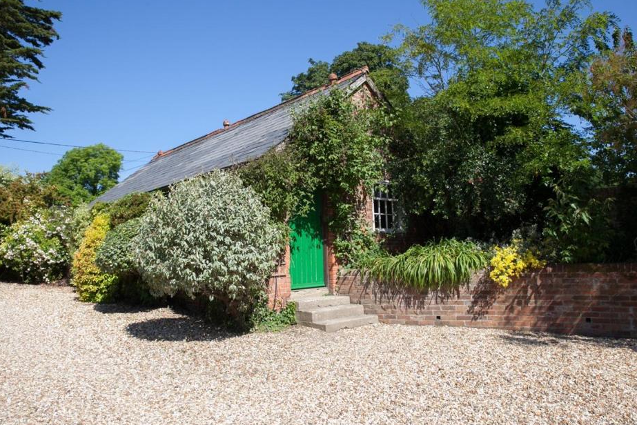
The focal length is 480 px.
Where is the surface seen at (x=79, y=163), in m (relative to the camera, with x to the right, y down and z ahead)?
(-18.49, -3.81, 36.75)

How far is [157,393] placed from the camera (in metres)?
5.33

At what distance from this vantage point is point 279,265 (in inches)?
352

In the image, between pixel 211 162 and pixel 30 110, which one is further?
pixel 30 110

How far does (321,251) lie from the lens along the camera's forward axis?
10.1 m

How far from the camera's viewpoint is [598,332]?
7.62 metres

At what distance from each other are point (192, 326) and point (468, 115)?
6.86 metres

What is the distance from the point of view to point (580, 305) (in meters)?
7.74

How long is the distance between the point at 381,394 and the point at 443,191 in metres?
5.67

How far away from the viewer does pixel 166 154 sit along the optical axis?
1982 centimetres

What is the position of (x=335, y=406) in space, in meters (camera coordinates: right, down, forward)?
(0.17, 1.97, 4.86)

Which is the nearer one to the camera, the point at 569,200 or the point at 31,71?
the point at 569,200

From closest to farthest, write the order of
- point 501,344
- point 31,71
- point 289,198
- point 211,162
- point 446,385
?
1. point 446,385
2. point 501,344
3. point 289,198
4. point 211,162
5. point 31,71

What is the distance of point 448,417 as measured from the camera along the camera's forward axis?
177 inches

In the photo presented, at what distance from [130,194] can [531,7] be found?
10.4 m

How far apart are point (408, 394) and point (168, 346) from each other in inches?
150

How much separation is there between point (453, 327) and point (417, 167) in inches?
138

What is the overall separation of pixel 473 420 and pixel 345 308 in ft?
15.2

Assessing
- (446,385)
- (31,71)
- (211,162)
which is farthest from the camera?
(31,71)

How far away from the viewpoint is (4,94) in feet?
70.6

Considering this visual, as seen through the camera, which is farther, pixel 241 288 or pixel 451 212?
pixel 451 212

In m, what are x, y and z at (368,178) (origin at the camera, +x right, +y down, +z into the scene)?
(1.05, -0.72, 10.05)

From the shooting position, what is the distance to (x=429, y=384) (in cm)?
546
